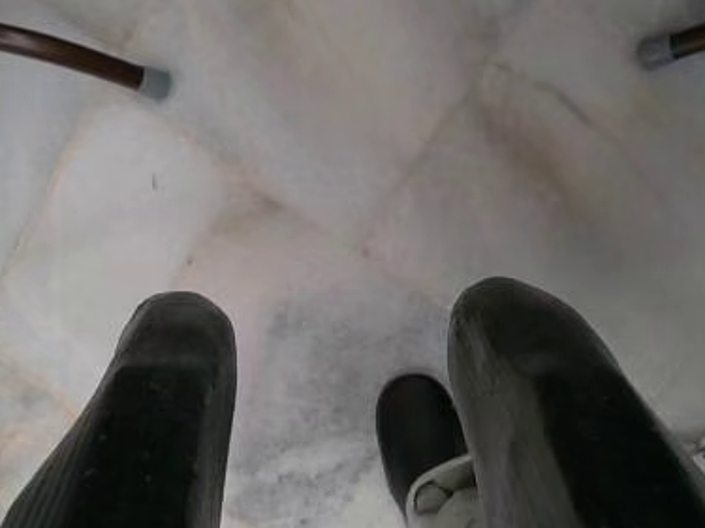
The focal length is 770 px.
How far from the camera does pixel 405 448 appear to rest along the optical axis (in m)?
0.610

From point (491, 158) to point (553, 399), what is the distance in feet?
2.010

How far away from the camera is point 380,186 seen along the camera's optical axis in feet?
2.185

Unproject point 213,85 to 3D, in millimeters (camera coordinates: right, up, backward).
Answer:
(-123, 156, -675)

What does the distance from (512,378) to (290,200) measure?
593 mm

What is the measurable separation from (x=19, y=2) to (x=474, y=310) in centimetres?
71.5

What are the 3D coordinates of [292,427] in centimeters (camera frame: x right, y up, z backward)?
(-5.2, -14.0, -65.1)

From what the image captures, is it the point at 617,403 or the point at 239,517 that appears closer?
the point at 617,403

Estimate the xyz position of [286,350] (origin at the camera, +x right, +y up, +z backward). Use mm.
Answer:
(-57, -74, -655)

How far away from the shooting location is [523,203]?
0.666 metres

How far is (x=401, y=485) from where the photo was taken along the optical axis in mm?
601

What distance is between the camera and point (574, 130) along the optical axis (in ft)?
2.206

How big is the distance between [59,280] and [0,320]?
2.52 inches

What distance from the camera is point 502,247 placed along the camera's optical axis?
0.663 metres

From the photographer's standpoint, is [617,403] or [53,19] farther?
[53,19]

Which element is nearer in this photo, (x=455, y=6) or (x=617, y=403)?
(x=617, y=403)

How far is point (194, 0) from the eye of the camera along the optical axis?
683 millimetres

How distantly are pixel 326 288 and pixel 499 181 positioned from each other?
0.172m

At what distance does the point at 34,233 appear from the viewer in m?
0.668

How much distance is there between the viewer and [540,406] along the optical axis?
0.073m

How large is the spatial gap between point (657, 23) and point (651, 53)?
27mm
